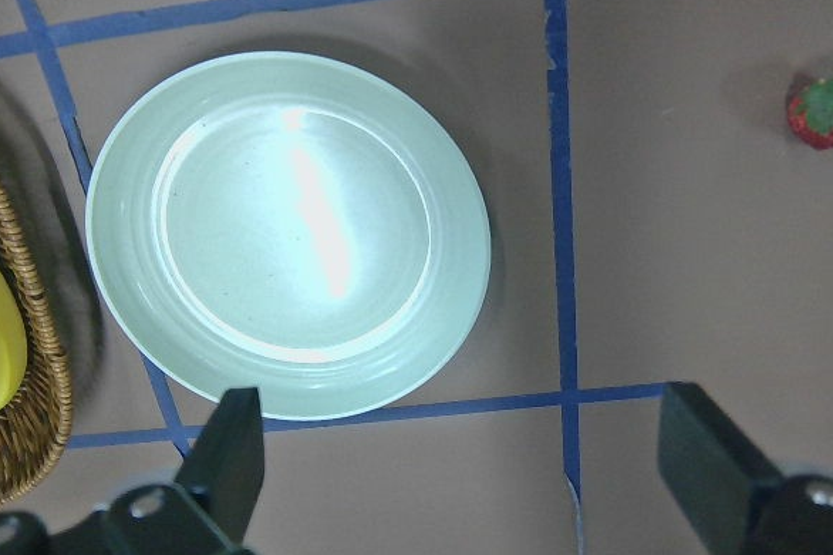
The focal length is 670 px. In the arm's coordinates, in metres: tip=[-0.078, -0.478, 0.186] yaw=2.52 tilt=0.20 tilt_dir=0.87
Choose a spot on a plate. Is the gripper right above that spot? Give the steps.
Plate: pixel (289, 226)
Going straight down, the gripper lands at: (448, 179)
Error right in the image: about -0.081 m
Error up in the image: about -0.027 m
Image right, in the arm's axes = (cos(yaw), sin(yaw)) = (cos(2.52), sin(2.52)) = (-0.813, 0.582)
Image up, in the arm's axes = (-sin(yaw), cos(yaw)) = (-0.582, -0.813)
Move = error right * image right + error up * image up = -0.081 * (-0.813, 0.582) + (-0.027) * (-0.582, -0.813) = (0.082, -0.025) m
New position = tip + move = (-0.078, -0.478) + (0.082, -0.025) = (0.004, -0.503) m
Distance to move = sqrt(0.082^2 + (-0.025)^2) = 0.086 m
Lined up (within 0.02 m)? 0.086 >= 0.02, so no
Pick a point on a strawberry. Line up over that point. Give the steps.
Strawberry: pixel (822, 108)
Going straight down, the gripper lands at: (448, 179)
Error right in the image: about 0.164 m
Error up in the image: about 0.032 m
Image right, in the arm's axes = (cos(yaw), sin(yaw)) = (cos(2.52), sin(2.52)) = (-0.813, 0.582)
Image up, in the arm's axes = (-sin(yaw), cos(yaw)) = (-0.582, -0.813)
Move = error right * image right + error up * image up = 0.164 * (-0.813, 0.582) + 0.032 * (-0.582, -0.813) = (-0.152, 0.069) m
New position = tip + move = (-0.078, -0.478) + (-0.152, 0.069) = (-0.230, -0.409) m
Distance to move = sqrt((-0.152)^2 + 0.069^2) = 0.167 m
Lined up before the move (within 0.02 m)? 0.167 >= 0.02, so no
